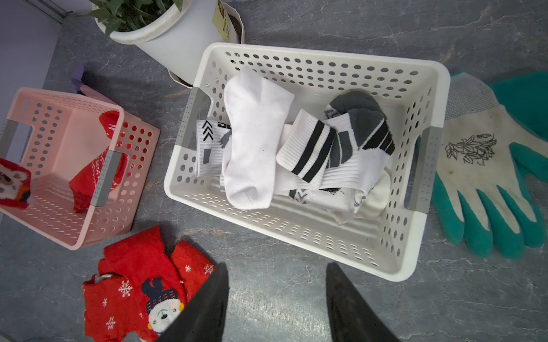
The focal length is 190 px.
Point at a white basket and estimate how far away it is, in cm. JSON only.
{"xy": [377, 245], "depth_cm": 24.2}
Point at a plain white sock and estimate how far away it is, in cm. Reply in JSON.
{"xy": [257, 101], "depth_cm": 25.0}
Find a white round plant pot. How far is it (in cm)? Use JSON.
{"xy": [175, 38], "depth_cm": 24.3}
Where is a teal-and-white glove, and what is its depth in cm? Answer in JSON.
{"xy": [488, 211], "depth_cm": 21.4}
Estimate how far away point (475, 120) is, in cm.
22.1
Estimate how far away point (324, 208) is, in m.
0.276
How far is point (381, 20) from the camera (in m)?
0.300
